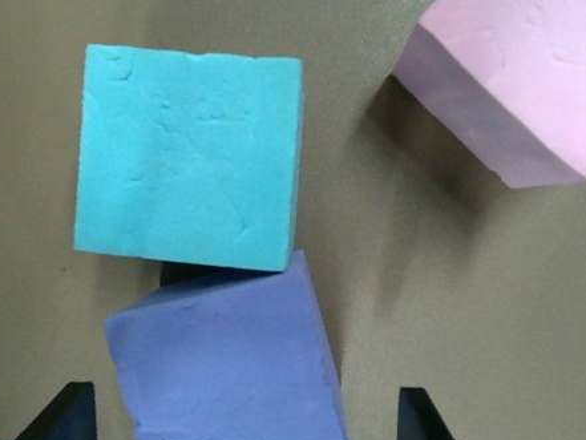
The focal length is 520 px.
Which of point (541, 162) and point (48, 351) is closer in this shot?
point (541, 162)

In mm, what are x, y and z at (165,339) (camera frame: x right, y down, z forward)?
(-37, 34, 146)

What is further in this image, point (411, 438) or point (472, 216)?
point (472, 216)

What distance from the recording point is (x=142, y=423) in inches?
5.81

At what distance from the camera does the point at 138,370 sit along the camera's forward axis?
14.7 centimetres

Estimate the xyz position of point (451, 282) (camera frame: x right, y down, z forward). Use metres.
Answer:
(0.061, 0.024, 0.200)

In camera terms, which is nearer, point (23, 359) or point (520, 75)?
point (520, 75)

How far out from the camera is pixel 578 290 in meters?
0.20

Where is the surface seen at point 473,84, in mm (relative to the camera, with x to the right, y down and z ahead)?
(50, -37, 142)

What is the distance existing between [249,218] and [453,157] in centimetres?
9.5

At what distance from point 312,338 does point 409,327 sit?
2.78 inches

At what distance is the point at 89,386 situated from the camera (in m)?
0.14

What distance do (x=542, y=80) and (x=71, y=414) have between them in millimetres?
152

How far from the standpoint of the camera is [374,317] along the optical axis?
7.95 inches

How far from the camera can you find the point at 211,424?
5.77 inches

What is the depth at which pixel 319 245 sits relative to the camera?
0.20 metres

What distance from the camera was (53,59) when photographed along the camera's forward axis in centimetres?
20.2

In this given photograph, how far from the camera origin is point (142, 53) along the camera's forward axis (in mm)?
142

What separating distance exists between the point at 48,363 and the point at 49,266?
4.0 centimetres

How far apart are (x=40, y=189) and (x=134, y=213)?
0.276 ft

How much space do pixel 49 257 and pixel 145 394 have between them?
0.09 m
